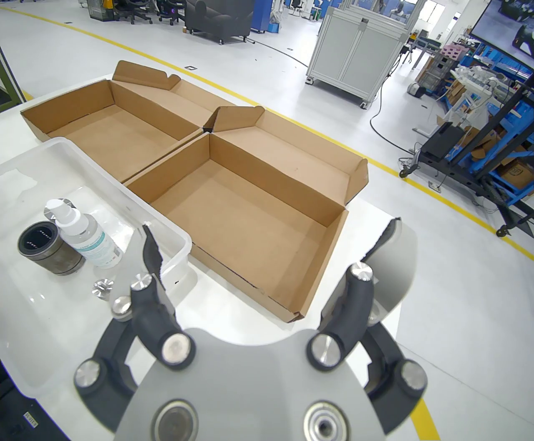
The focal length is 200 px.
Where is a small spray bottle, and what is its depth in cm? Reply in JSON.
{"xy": [84, 236], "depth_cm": 22.9}
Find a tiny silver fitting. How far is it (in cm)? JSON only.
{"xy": [101, 287], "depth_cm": 25.7}
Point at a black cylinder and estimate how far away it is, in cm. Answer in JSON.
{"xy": [46, 248], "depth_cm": 23.1}
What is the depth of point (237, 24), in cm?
295.6
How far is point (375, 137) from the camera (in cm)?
196.7
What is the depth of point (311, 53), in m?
3.49
